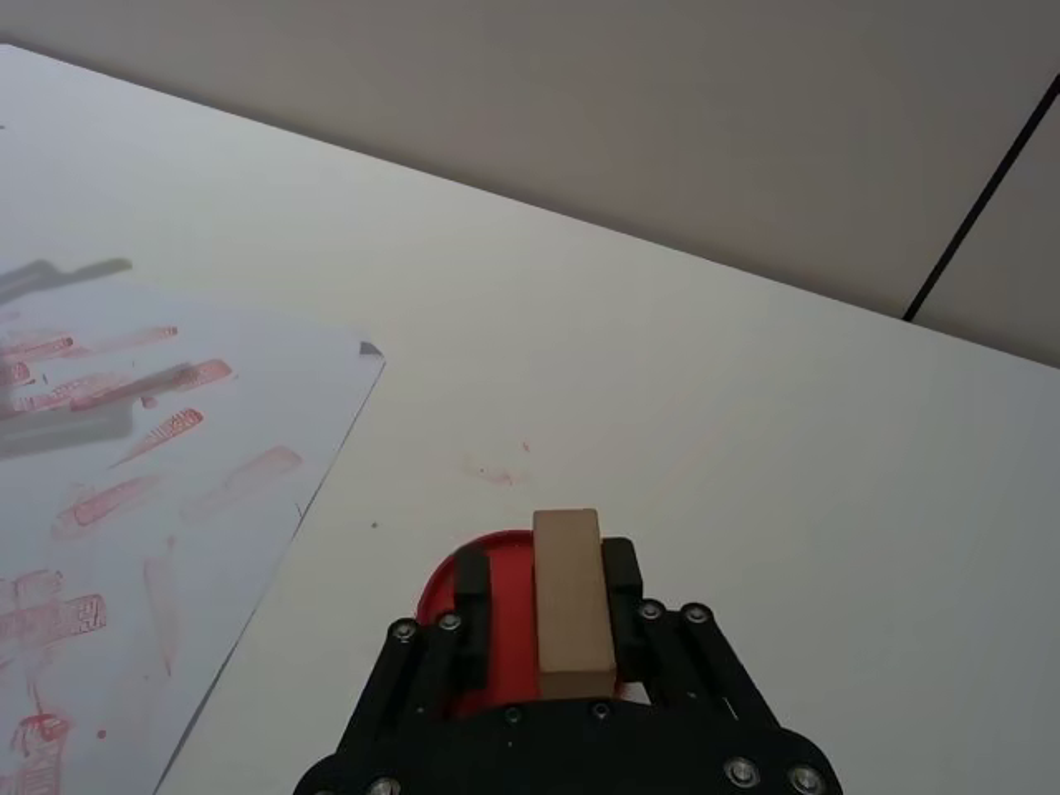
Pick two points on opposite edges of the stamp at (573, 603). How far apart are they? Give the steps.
Actual size: about 1.7 cm
Opposite edges: (535, 605), (606, 602)
Size in the image = sqrt((606 - 535)^2 + (605 - 602)^2) = 71 px
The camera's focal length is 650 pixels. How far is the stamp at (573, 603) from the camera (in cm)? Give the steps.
Distance = focal length * actual size / size in the image = 650 * 1.7 / 71 = 15.6 cm
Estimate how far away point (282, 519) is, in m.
0.226
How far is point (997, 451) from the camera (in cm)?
28.6
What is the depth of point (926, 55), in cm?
28.8
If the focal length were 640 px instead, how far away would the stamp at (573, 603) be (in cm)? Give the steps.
Distance = focal length * actual size / size in the image = 640 * 1.7 / 71 = 15.3 cm
